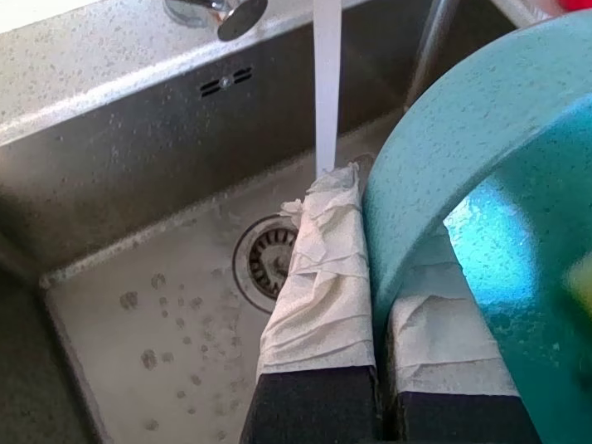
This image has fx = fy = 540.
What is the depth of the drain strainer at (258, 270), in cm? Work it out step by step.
True span ≈ 10.3 cm
Opposite edges: (251, 303), (271, 216)
Span in pixels = √((271 - 251)² + (303 - 216)²) = 89 px
Depth = focal length · true span / span in pixels = 540 · 10.3 / 89 = 62.5 cm
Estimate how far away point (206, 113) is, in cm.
49.0
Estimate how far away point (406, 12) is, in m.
0.527
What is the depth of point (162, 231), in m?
0.594
